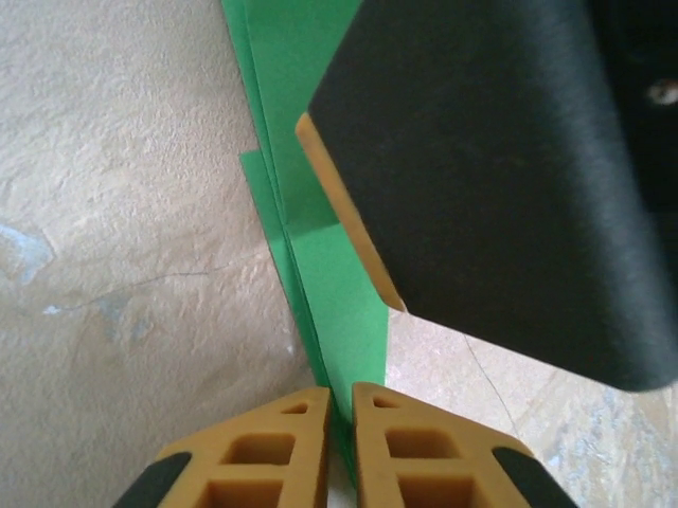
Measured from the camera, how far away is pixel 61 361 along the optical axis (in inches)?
2.87

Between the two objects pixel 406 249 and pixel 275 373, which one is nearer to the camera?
pixel 406 249

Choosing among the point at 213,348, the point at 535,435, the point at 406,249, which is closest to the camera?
the point at 406,249

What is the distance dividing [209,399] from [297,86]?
0.075 metres

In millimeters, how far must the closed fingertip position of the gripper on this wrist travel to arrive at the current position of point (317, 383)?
7

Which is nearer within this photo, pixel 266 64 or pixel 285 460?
pixel 285 460

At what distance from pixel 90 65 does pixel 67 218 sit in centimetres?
3.1

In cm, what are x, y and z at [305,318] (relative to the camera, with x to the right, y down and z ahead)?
(-0.7, 1.6, 9.8)

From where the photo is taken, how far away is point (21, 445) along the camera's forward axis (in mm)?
69

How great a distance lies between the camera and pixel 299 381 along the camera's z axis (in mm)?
95

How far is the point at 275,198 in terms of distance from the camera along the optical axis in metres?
0.096

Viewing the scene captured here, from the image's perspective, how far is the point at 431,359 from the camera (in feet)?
0.381

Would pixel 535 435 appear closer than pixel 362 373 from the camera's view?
No

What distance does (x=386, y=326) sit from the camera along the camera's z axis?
0.109 meters

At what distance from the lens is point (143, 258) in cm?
8.2

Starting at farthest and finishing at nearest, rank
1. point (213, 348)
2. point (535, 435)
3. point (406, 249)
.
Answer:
point (535, 435) > point (213, 348) > point (406, 249)

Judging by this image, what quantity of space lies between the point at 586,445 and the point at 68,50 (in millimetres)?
193

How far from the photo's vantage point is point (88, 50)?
0.081m

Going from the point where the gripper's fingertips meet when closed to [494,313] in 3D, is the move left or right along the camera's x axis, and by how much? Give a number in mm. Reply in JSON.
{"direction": "right", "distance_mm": 21}

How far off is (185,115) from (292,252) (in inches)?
1.50

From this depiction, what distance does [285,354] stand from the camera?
94mm

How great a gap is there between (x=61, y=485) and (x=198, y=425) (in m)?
0.024

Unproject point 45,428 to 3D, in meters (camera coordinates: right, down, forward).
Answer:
(-0.050, 0.031, 0.071)

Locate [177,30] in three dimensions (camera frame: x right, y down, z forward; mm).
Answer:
(-35, -49, 90)

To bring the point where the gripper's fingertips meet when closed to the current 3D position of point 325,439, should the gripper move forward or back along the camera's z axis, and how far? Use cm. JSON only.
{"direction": "back", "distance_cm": 1.7}

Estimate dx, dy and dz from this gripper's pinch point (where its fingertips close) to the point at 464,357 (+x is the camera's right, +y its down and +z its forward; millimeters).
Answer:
(38, -3, 29)

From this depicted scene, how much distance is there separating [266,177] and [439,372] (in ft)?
0.235
